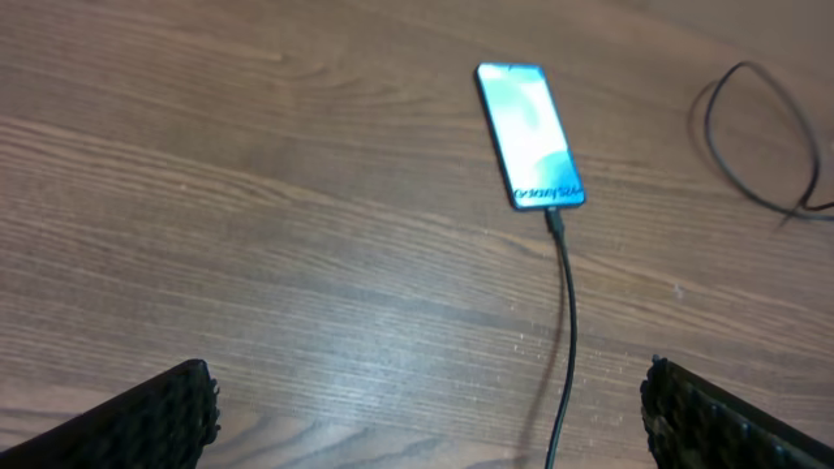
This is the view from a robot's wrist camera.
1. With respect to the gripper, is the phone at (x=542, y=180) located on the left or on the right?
right
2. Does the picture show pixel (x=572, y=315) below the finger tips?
no
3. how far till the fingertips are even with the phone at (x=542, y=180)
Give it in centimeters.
29.3
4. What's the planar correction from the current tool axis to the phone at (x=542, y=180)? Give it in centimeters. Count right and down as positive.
11.2, 5.1
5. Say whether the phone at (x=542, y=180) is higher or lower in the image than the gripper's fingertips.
higher
